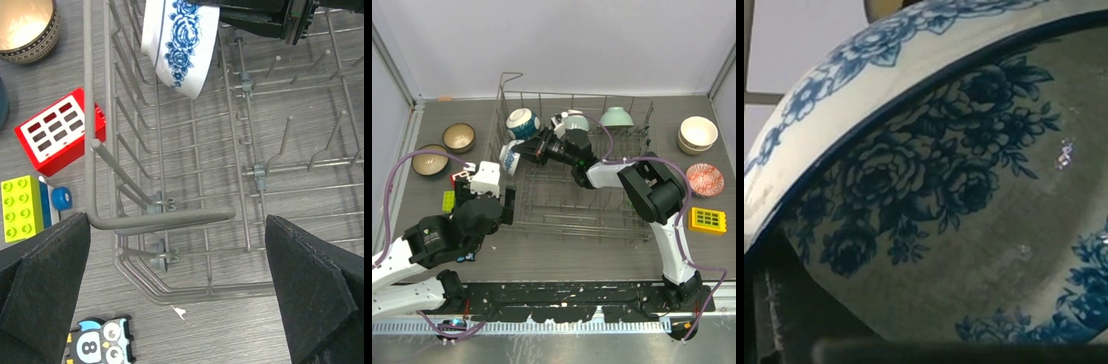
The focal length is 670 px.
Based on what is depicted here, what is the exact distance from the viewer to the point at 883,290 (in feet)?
0.627

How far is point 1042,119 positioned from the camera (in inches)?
7.12

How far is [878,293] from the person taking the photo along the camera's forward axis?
0.625 feet

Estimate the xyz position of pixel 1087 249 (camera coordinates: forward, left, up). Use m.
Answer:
(0.196, -0.041, -0.018)

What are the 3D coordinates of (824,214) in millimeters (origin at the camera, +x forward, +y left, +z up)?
(173, 26, -9)

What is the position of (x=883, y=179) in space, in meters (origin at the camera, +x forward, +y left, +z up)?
(0.182, 0.012, 0.001)

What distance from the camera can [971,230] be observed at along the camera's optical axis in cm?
19.7

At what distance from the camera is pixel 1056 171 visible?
191 millimetres

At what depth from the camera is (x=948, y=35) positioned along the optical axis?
0.114 metres

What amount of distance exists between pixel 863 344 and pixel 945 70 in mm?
77

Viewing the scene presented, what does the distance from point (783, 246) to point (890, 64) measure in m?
0.037

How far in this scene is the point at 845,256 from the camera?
0.183 meters

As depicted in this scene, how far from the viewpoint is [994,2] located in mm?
121

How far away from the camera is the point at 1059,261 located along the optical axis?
0.649ft
